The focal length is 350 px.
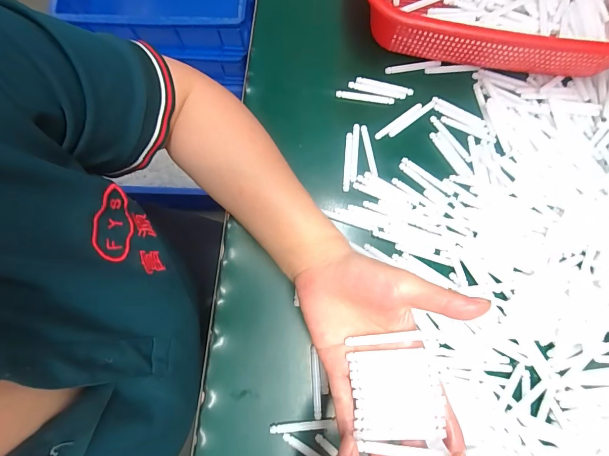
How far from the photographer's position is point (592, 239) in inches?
12.84

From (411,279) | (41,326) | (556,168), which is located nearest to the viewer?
(41,326)

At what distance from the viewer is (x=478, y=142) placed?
349mm

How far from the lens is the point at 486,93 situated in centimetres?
35.8

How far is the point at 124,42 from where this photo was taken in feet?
0.860

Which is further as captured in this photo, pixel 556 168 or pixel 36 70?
pixel 556 168

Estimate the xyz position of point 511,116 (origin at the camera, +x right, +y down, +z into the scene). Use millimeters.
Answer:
(208, -113, 350)

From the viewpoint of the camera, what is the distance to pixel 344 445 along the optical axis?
224 millimetres

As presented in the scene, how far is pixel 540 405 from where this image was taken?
30.2 centimetres

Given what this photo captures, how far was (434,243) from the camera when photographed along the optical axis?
0.328 metres

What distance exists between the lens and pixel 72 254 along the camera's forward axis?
19.9cm

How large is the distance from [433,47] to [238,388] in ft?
1.189

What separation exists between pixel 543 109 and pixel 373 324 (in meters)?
0.288

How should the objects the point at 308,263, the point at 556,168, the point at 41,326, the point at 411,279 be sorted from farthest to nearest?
the point at 556,168 → the point at 308,263 → the point at 411,279 → the point at 41,326

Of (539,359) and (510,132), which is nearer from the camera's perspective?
(539,359)

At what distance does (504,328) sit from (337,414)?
0.175 m

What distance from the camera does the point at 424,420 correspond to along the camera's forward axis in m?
0.230

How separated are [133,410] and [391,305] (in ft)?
0.600

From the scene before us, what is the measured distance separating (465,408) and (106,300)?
0.975ft

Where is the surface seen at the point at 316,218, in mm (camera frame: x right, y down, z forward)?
(10, -8, 274)

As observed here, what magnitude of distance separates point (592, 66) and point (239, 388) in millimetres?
455

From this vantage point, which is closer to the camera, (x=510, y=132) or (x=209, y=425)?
(x=209, y=425)

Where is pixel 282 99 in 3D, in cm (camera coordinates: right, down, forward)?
(-2.3, -13.2, 36.3)
